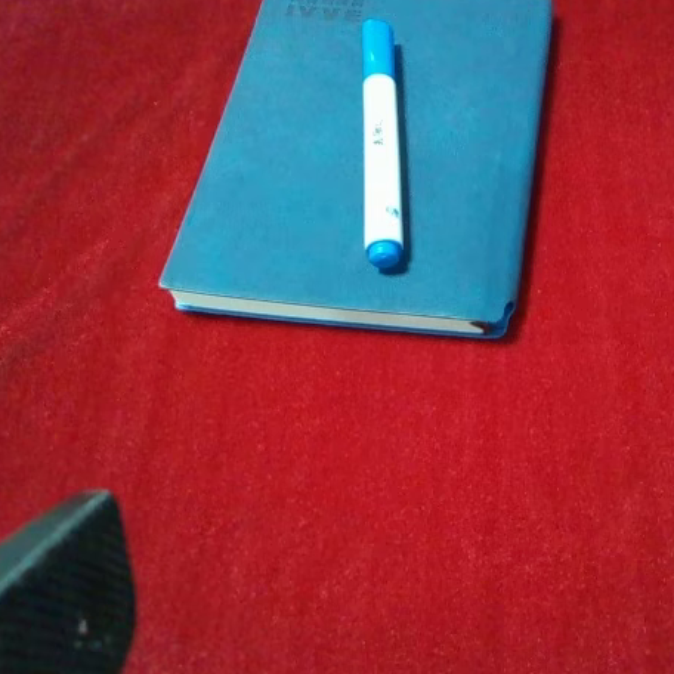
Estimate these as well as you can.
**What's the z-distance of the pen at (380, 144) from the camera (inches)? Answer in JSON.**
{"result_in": 15.9}

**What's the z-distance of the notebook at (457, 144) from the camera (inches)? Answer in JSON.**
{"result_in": 16.6}

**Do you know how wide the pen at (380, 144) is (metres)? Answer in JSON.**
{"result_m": 0.017}

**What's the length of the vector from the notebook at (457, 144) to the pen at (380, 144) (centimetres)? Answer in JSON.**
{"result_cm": 3.9}

